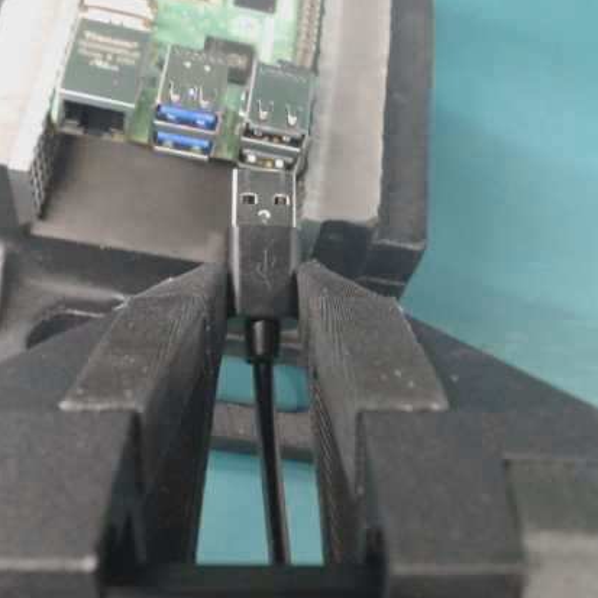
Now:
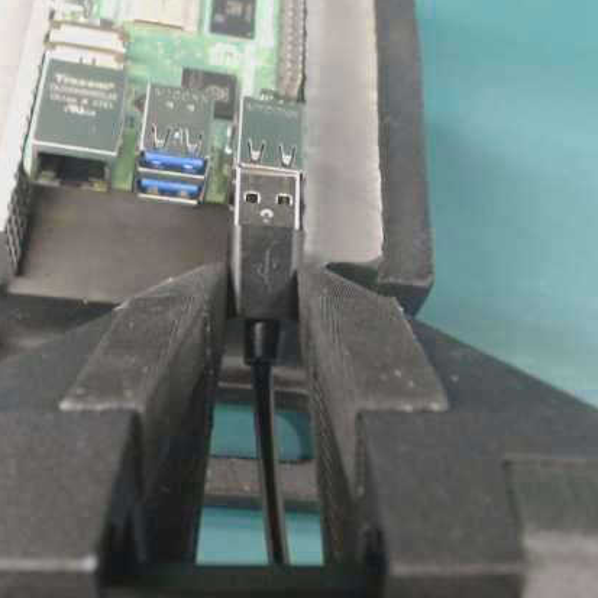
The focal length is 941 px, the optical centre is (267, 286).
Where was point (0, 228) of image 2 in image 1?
[26, 168]
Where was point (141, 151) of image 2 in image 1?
[157, 105]
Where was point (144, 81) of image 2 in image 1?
[166, 44]
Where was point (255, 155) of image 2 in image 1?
[263, 115]
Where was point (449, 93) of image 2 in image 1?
[466, 82]
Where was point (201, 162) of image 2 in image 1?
[213, 118]
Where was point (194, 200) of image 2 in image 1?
[205, 155]
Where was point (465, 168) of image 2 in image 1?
[475, 154]
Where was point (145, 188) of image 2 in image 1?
[160, 141]
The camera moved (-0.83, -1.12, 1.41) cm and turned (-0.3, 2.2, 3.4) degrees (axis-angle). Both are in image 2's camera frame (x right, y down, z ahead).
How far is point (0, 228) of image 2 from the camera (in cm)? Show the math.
In image 1: (26, 168)
Lens distortion: small
With the camera's turn undone = (26, 168) rotated by (0.3, -2.2, -3.4) degrees = (-20, 177)
Shift in y = 177 - 228 = -51 px
Pixels from centre = 177 - 286 = -109 px
Depth = (focal length * move down - pixels from centre * move ahead) / shift = (941 * (-1.12) - (-109) * 1.41) / (-51) = (-1053.92 - (-153.69)) / (-51) = -900.23 / (-51) = 17.7 cm
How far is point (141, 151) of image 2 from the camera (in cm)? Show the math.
In image 1: (157, 105)
Lens distortion: small
With the camera's turn undone = (157, 105) rotated by (0.3, -2.2, -3.4) degrees = (109, 107)
Shift in y = 107 - 151 = -44 px
Pixels from centre = 107 - 286 = -179 px
Depth = (focal length * move down - pixels from centre * move ahead) / shift = (941 * (-1.12) - (-179) * 1.41) / (-44) = (-1053.92 - (-252.39)) / (-44) = -801.53 / (-44) = 18.2 cm
